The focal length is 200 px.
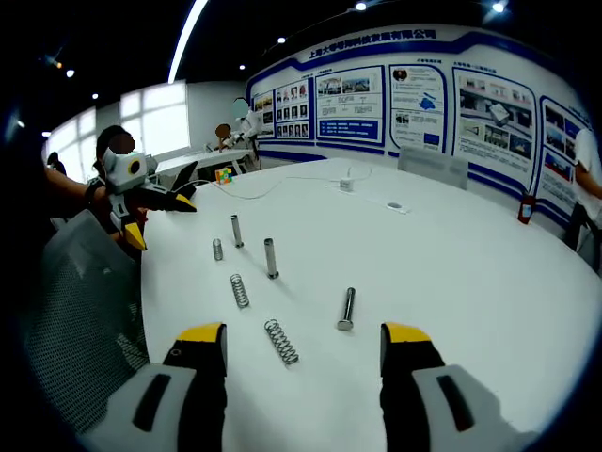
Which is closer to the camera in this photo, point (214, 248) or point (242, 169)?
point (214, 248)

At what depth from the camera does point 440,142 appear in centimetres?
151.9

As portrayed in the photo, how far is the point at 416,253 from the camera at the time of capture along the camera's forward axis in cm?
31.0

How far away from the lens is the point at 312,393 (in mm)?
132

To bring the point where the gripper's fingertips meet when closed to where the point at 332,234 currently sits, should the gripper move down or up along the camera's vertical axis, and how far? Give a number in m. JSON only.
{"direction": "up", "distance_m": 0.058}

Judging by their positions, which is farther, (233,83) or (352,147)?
(233,83)

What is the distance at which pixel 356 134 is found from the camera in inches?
89.32

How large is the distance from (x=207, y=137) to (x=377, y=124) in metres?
3.607

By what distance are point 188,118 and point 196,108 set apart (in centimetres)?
27.1

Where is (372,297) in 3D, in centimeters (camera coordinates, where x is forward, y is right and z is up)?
(23.4, 8.6, -8.3)

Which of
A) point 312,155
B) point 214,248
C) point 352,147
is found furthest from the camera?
point 312,155

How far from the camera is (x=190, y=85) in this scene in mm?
2885

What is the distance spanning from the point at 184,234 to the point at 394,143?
226.7 centimetres

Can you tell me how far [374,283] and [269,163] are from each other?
4.258 metres

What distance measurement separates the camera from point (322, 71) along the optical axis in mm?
2149

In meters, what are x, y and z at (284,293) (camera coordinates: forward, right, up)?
(0.245, -0.026, -0.079)

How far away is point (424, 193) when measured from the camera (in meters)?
0.622

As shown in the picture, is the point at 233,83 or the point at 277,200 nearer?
the point at 277,200

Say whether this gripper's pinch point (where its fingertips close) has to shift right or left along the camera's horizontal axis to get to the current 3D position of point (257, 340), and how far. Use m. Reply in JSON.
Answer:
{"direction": "left", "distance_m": 0.054}

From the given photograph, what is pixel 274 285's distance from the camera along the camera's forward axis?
25.7 cm

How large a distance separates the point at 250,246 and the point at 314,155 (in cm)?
295.7

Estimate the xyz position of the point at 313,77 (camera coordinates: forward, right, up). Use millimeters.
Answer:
(2313, 137, 2306)

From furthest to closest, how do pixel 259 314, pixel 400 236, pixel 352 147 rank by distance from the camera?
pixel 352 147, pixel 400 236, pixel 259 314

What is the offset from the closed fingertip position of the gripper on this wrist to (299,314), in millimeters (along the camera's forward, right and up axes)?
(89, -10, -34)

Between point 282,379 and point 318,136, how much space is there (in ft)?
10.093

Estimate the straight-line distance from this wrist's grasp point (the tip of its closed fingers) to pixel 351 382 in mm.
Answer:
86

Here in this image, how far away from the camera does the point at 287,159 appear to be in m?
3.604
